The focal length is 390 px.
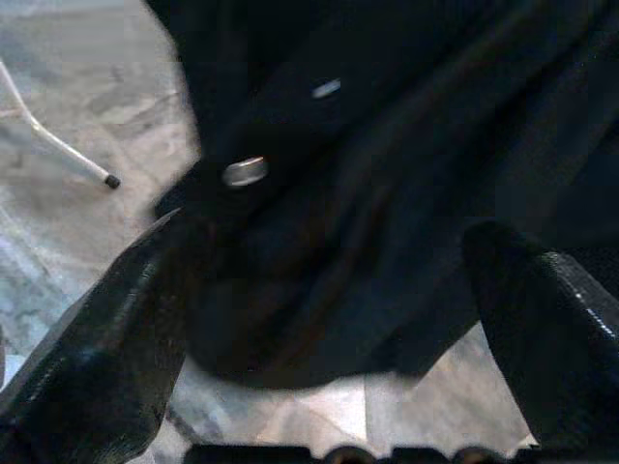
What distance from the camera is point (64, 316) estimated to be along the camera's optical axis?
0.063m

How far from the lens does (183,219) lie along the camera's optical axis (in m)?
0.087

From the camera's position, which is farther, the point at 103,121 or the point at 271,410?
the point at 103,121

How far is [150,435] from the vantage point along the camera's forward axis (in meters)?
0.072

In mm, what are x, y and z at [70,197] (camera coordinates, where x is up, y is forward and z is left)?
(68, 939, 578)

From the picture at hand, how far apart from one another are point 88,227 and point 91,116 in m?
0.402

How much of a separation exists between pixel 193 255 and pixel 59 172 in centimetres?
108.3

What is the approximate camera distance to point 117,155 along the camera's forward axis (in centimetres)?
105.6

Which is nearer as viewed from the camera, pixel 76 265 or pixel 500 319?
pixel 500 319

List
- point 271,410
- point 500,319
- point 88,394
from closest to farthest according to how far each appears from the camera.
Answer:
point 88,394, point 500,319, point 271,410

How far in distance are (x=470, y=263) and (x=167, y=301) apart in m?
0.073

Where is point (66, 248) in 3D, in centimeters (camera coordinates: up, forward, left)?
(-5.1, 86.3, 54.0)

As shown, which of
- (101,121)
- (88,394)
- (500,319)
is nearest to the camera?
(88,394)

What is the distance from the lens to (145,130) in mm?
1137

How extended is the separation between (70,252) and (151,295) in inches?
37.00

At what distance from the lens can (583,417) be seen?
0.063 metres

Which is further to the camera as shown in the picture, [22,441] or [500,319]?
[500,319]

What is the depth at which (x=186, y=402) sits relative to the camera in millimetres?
740

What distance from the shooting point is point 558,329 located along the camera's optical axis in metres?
0.066

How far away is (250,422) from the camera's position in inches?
29.27

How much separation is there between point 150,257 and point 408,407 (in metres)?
0.879

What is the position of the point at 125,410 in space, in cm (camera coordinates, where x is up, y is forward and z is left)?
(-3.0, 6.3, 3.0)

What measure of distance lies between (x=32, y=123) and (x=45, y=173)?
0.399 feet
